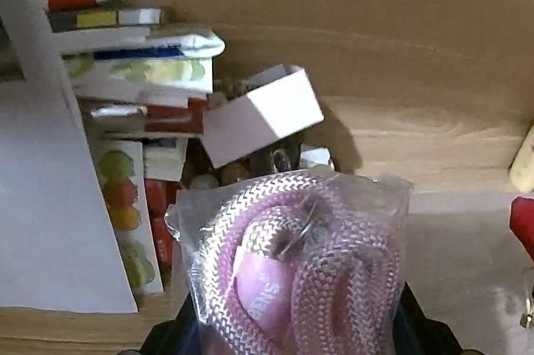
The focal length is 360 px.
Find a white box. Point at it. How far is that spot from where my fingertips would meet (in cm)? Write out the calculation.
Where the fingertips would meet: pixel (302, 294), depth ≈ 13.1 cm
White box: pixel (261, 112), depth ≈ 20.1 cm
Forward = object depth - fingertip depth = 20.1 - 13.1 = 7.0 cm
Right of the fingertips ≈ -2.3 cm
Down from the fingertips ≈ -8.4 cm
Distance = √(forward² + right² + down²) = √(7.0² + (-2.3)² + (-8.4)²) = 11.2 cm
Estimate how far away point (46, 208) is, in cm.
13.7
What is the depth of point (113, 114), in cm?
12.5
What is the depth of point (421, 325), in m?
0.09
